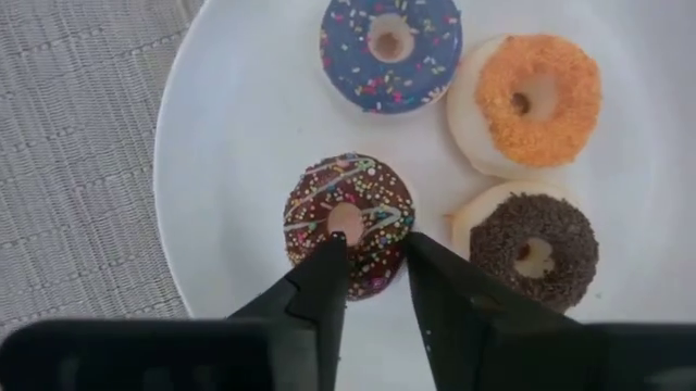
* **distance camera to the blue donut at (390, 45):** 114 mm
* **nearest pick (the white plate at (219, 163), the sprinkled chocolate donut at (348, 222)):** the sprinkled chocolate donut
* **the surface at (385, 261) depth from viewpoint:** 105 mm
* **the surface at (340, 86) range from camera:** 114 mm
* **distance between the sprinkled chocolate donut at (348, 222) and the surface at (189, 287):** 62 mm
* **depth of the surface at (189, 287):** 121 mm
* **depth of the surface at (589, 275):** 115 mm
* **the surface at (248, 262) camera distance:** 134 mm
